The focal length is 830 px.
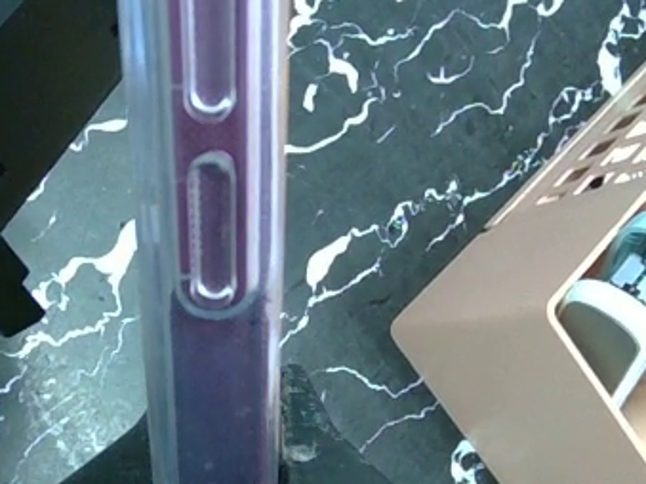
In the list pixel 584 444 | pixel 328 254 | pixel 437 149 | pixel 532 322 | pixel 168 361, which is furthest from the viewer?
pixel 437 149

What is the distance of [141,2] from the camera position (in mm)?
56

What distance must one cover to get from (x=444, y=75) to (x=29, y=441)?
0.23 m

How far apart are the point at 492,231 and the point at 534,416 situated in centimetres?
9.0

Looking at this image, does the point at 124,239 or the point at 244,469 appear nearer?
the point at 244,469

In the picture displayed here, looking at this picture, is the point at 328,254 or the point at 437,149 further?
the point at 437,149

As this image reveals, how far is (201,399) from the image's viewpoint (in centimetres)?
6.8

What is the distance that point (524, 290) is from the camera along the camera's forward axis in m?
0.27

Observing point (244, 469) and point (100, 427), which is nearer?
point (244, 469)

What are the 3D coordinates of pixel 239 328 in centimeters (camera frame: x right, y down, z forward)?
(-0.7, 0.7, 6.6)

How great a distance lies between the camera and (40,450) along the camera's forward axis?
25.8 centimetres

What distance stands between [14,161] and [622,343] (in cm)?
18.7

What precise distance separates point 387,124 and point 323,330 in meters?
0.09

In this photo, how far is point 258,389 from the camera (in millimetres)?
69

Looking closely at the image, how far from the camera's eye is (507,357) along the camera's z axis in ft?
0.92

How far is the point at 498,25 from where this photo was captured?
0.38 meters

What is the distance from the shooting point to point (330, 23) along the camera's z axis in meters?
0.34

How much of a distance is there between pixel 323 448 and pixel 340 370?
0.712 ft

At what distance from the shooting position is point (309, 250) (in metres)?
0.32

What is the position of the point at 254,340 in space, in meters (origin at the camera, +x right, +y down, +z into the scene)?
(-0.006, 0.008, 0.067)

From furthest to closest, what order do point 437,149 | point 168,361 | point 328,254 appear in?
point 437,149 → point 328,254 → point 168,361

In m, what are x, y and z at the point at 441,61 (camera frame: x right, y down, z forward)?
(0.050, -0.077, 0.364)

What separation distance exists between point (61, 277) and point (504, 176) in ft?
0.65
